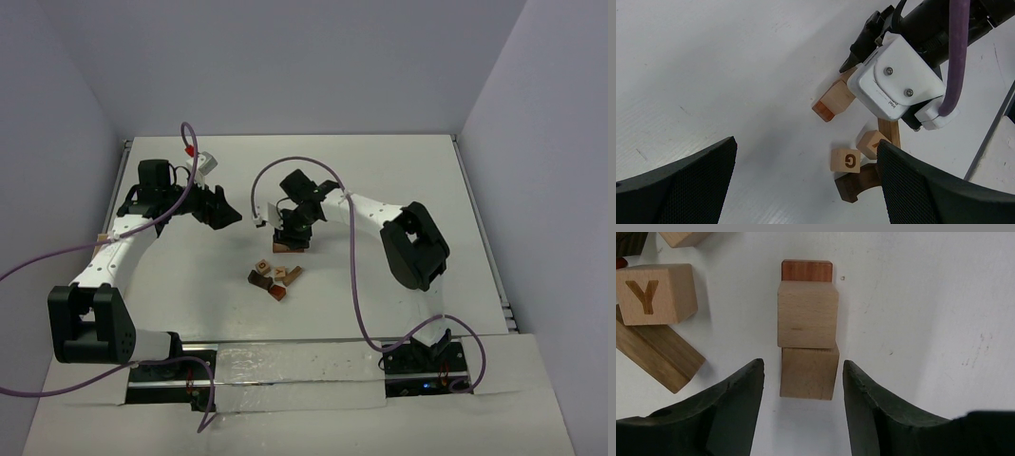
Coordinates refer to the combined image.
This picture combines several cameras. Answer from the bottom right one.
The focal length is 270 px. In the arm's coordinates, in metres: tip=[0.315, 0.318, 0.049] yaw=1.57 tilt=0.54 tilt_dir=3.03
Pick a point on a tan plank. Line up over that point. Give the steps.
Tan plank: pixel (647, 348)
Going straight down, the gripper lands at: (802, 365)
Gap right in the picture ~ -0.087 m
Gap up in the picture ~ 0.009 m
Picture right, in the arm's axes = (cos(yaw), sin(yaw)) = (cos(1.57), sin(1.57)) = (0.001, 1.000)
Picture up, in the arm's axes = (-sin(yaw), cos(yaw)) = (-1.000, 0.001)
Move = gap right * picture right + gap up * picture up = -0.087 * (0.001, 1.000) + 0.009 * (-1.000, 0.001) = (-0.009, -0.087) m
Target = tip + move = (0.315, 0.318) + (-0.009, -0.087) = (0.306, 0.231) m
Distance to move = sqrt((-0.009)**2 + (-0.087)**2) = 0.087 m
Lined up already (within 0.02 m)? 0.087 >= 0.02, so no
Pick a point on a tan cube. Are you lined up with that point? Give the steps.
Tan cube: pixel (807, 314)
Going straight down, the gripper lands at: (802, 365)
Gap right in the picture ~ 0.003 m
Gap up in the picture ~ 0.032 m
Picture right, in the arm's axes = (cos(yaw), sin(yaw)) = (cos(1.57), sin(1.57)) = (0.001, 1.000)
Picture up, in the arm's axes = (-sin(yaw), cos(yaw)) = (-1.000, 0.001)
Move = gap right * picture right + gap up * picture up = 0.003 * (0.001, 1.000) + 0.032 * (-1.000, 0.001) = (-0.032, 0.003) m
Target = tip + move = (0.315, 0.318) + (-0.032, 0.003) = (0.283, 0.321) m
Distance to move = sqrt((-0.032)**2 + 0.003**2) = 0.032 m
Lined up (within 0.02 m)? 0.032 >= 0.02, so no
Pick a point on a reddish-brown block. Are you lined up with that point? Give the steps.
Reddish-brown block: pixel (807, 270)
Going straight down, the gripper lands at: (802, 365)
Gap right in the picture ~ 0.004 m
Gap up in the picture ~ 0.049 m
Picture right, in the arm's axes = (cos(yaw), sin(yaw)) = (cos(1.57), sin(1.57)) = (0.001, 1.000)
Picture up, in the arm's axes = (-sin(yaw), cos(yaw)) = (-1.000, 0.001)
Move = gap right * picture right + gap up * picture up = 0.004 * (0.001, 1.000) + 0.049 * (-1.000, 0.001) = (-0.049, 0.004) m
Target = tip + move = (0.315, 0.318) + (-0.049, 0.004) = (0.266, 0.322) m
Distance to move = sqrt((-0.049)**2 + 0.004**2) = 0.049 m
Lined up (within 0.02 m)? 0.049 >= 0.02, so no
